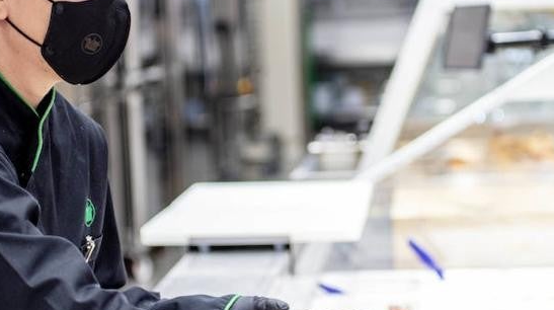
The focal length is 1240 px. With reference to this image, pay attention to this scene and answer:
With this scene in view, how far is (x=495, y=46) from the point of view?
12.7 ft

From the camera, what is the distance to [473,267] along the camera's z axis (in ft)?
11.4

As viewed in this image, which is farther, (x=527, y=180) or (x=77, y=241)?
(x=527, y=180)

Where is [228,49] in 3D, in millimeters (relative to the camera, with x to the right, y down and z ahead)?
(-398, -871, 10300)

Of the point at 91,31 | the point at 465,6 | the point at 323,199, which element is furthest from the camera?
the point at 465,6

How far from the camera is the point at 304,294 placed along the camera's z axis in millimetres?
2957

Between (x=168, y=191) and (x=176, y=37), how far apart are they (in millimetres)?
1116

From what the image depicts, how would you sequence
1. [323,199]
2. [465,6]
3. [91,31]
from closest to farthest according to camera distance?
[91,31], [323,199], [465,6]

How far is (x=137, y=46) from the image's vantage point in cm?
778

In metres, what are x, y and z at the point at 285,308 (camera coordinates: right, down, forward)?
(0.01, 0.24, 1.94)

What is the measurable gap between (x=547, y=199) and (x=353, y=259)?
0.63 metres

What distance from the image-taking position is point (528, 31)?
151 inches

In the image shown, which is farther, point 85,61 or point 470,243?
point 470,243

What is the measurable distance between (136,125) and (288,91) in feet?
12.4

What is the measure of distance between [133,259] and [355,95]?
3936 millimetres

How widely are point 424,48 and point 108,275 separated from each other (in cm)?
220

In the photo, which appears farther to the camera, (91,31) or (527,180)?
(527,180)

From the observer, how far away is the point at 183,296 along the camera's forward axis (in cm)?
196

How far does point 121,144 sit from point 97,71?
5.89m

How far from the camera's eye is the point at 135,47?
774cm

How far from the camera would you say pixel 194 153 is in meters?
10.2

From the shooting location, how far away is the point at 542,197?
3.63m

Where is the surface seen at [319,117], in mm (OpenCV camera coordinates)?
(390, -346, 11335)
